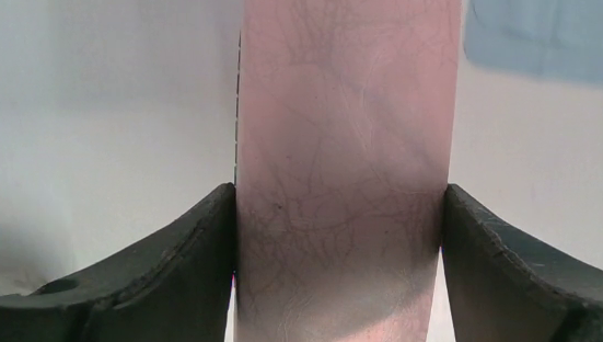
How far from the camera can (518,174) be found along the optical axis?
0.737 feet

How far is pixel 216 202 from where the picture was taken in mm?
130

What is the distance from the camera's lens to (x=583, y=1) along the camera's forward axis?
8.22 inches

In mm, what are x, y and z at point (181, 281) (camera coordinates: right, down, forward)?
(-23, 21, 96)

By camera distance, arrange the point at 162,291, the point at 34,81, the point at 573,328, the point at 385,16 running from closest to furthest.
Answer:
1. the point at 573,328
2. the point at 162,291
3. the point at 385,16
4. the point at 34,81

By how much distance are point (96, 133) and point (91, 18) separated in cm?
4.8

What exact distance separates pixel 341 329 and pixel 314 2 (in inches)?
3.23

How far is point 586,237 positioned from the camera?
9.21 inches

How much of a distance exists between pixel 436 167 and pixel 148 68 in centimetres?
13.7

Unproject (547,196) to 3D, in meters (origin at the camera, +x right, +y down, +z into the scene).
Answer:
(0.124, 0.013, 0.228)

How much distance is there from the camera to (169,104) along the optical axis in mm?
208

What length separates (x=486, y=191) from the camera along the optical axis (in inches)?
8.88

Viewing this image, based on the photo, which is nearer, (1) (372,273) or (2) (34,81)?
(1) (372,273)

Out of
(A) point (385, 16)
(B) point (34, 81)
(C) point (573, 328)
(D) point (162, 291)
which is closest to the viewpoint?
(C) point (573, 328)

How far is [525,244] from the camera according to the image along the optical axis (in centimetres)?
9.2

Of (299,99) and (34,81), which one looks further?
(34,81)

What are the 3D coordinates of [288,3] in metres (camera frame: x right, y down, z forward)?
(-0.003, -0.038, 0.106)

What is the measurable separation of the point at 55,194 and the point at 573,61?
0.805 ft

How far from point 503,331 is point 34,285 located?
20.2cm

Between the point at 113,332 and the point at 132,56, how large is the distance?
157 millimetres

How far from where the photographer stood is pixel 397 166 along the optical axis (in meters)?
0.12

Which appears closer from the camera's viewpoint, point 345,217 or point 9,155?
point 345,217

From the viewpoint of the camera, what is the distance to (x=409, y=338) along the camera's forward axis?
0.13 meters
